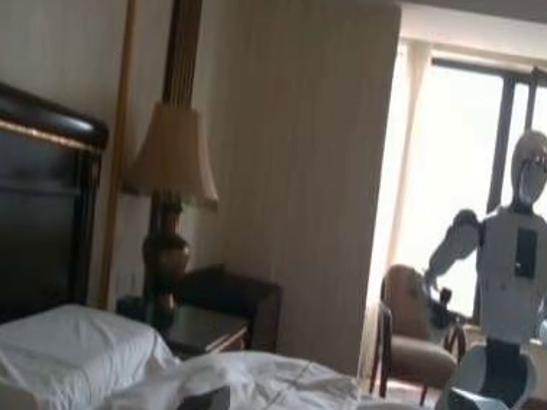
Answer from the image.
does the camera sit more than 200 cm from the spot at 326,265 Yes.
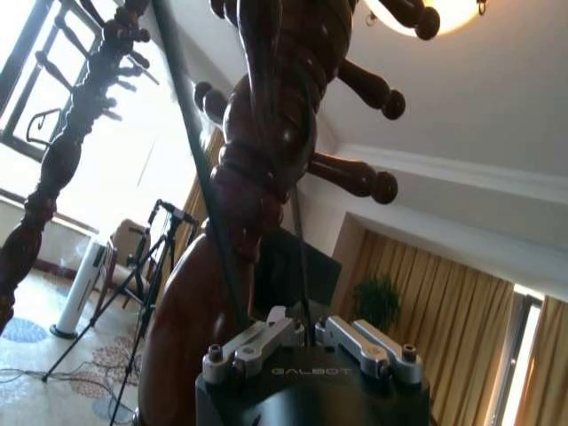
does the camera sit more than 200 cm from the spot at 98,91 No.
